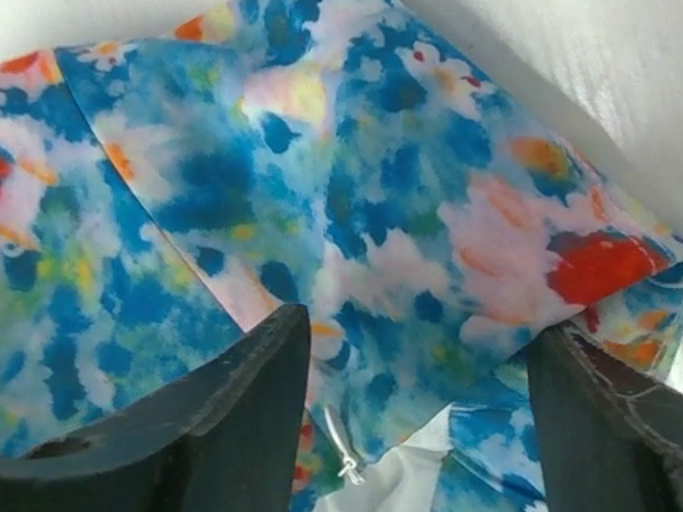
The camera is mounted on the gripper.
Prompt: Distance from camera to the surface at <200, 250> minus distance to the surface at <475, 223>: what is it (cm)?
Response: 4.2 cm.

Prompt: what depth is the surface at <347, 23> at
Report lengths in cm.
Response: 15.2 cm.

Prompt: What is the depth value of the surface at <570, 45> (cm)?
Response: 14.4 cm.

Prompt: Give me the depth of the surface at <75, 252>. Report lengths in cm.
Response: 19.7 cm.

Prompt: How far back from the lens is the surface at <344, 440> (cm)?
Response: 16.0 cm.

Prompt: Depth of the surface at <427, 229> from the viewer (cm)?
Response: 14.1 cm.

Prompt: How distant is the surface at <427, 229> from the surface at <75, 252> (cm)?
Response: 10.5 cm.

